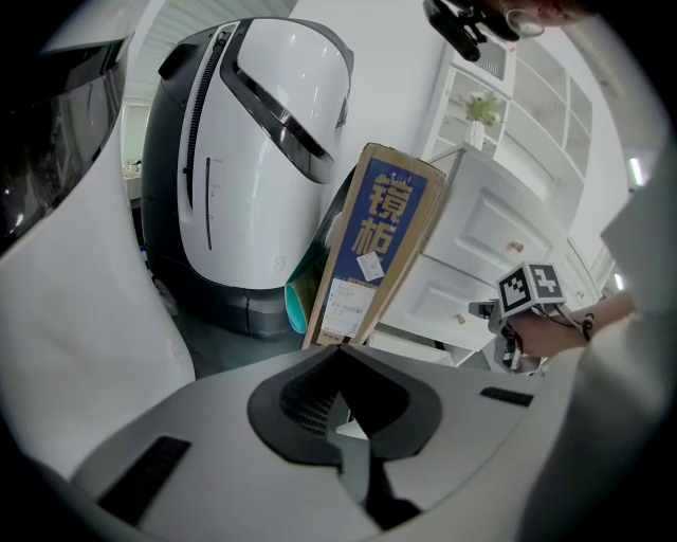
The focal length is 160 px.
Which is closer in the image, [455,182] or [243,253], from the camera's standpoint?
[455,182]

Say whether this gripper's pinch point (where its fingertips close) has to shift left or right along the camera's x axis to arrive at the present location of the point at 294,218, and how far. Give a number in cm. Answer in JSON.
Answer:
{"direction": "left", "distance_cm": 12.3}

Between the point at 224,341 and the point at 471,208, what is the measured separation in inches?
32.41

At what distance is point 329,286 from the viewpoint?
1.196 ft

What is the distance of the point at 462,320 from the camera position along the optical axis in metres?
0.332

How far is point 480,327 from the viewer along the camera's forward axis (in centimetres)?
35.7

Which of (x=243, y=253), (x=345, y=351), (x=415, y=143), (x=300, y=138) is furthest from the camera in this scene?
(x=415, y=143)

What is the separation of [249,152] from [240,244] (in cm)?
21.7

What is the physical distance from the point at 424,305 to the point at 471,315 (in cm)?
14.7

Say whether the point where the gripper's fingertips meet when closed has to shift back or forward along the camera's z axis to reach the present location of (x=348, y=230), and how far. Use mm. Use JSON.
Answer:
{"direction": "forward", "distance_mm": 186}

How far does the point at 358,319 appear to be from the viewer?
1.310 feet

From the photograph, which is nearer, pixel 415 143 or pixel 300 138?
pixel 300 138

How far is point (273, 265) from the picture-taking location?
1.415ft

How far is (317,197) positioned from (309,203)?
0.052 meters

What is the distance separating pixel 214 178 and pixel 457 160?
508 millimetres

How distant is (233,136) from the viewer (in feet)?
0.813

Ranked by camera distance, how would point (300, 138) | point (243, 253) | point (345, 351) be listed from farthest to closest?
point (243, 253)
point (300, 138)
point (345, 351)

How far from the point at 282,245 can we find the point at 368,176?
28.1 cm

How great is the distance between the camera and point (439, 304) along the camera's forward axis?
0.352 meters

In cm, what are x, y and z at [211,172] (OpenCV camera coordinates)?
(-29.3, -22.3, 27.6)

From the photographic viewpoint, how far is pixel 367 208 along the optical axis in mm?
271

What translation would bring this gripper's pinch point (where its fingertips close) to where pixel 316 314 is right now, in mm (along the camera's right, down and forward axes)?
(-66, 70, 306)

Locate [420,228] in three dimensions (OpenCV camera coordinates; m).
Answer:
(0.151, -0.075, 0.271)

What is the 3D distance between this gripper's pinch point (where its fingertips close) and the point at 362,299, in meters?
0.262

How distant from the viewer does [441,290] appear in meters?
0.335

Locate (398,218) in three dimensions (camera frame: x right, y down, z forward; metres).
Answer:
(0.107, -0.091, 0.270)
